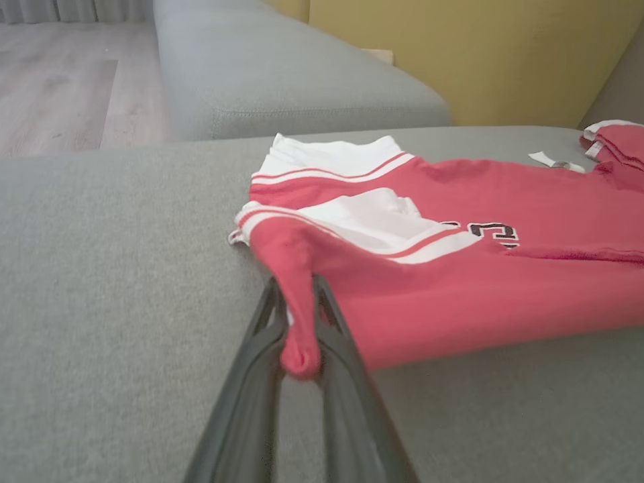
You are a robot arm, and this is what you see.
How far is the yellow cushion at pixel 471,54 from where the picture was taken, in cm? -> Close to 73.9 cm.
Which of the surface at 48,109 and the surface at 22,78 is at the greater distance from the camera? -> That would be the surface at 22,78.
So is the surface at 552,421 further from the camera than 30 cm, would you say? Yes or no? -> No.
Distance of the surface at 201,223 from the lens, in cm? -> I'd say 23.6 cm.
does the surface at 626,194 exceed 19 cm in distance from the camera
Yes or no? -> Yes.
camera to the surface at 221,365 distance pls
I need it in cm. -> Maybe 15.8 cm.
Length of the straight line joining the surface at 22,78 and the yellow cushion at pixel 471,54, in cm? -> ~199.3 cm
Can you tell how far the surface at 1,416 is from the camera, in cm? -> Approximately 12.4 cm.
